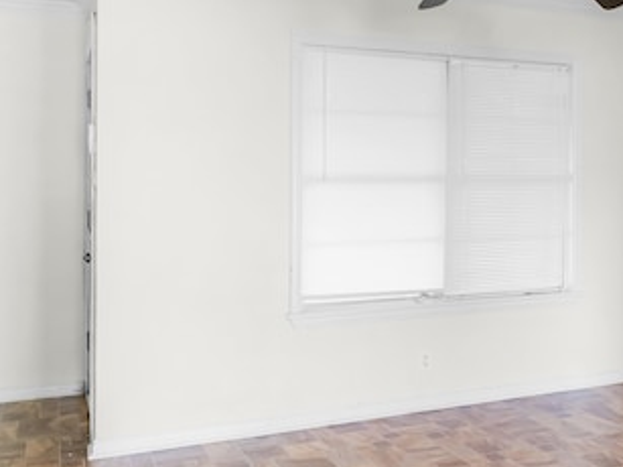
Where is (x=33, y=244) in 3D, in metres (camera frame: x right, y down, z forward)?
(-1.70, 0.06, 4.95)

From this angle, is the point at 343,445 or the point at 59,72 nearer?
the point at 343,445

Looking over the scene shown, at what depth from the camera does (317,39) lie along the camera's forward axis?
164 inches

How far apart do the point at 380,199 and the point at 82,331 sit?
214 centimetres

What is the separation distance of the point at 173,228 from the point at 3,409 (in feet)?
5.65

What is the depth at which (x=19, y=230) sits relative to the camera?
492 cm

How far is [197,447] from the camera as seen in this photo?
13.1ft

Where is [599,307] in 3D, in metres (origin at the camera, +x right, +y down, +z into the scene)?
(1.91, 0.49, 4.85)

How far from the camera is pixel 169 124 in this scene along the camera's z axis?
3952mm

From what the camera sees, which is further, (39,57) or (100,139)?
(39,57)

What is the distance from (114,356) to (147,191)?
0.83 metres

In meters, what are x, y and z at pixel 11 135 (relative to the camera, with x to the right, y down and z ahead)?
(-1.81, -0.61, 4.88)

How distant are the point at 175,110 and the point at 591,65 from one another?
8.77ft

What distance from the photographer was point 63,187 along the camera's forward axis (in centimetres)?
499

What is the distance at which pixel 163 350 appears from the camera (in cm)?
400

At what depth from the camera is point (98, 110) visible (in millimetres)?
3853

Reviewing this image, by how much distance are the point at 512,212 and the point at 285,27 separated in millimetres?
1792

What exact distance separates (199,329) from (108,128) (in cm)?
111

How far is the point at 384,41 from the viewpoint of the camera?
427 centimetres

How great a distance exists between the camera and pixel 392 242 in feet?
14.5

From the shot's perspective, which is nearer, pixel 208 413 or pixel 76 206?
pixel 208 413
